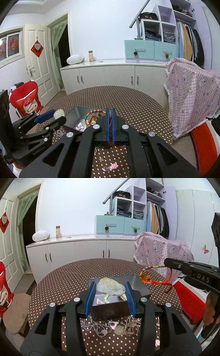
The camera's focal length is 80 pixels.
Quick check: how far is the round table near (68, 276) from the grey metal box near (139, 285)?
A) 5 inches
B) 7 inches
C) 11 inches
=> C
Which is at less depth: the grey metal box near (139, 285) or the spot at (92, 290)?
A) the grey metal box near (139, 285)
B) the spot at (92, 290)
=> B
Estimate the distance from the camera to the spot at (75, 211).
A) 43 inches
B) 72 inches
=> A
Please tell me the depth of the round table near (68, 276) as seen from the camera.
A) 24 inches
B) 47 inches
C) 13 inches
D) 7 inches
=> C
